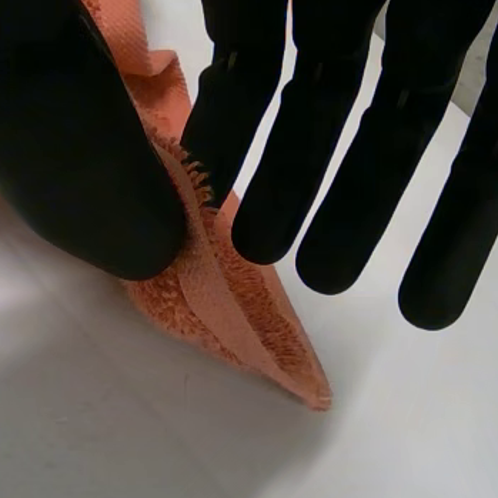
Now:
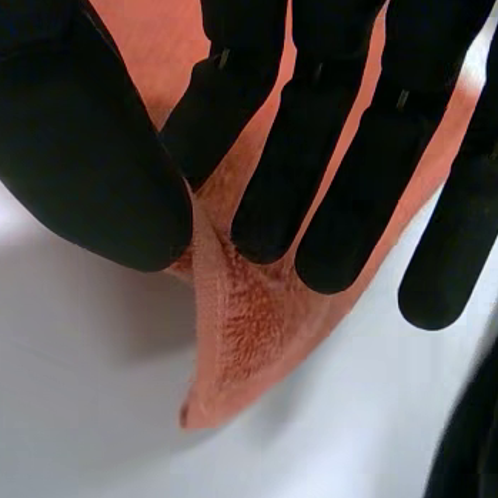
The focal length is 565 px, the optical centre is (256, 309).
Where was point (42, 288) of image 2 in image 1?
out of view
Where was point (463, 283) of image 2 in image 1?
on the gripper
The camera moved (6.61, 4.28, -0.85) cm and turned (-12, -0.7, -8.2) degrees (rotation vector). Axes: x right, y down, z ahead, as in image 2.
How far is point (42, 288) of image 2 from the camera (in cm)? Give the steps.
Match in image 1: out of view, so can't triangulate
Depth by eye ≈ 17.2 cm
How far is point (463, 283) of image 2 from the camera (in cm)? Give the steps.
Match in image 1: it moves with the camera, so can't triangulate
Depth by eye ≈ 12.1 cm
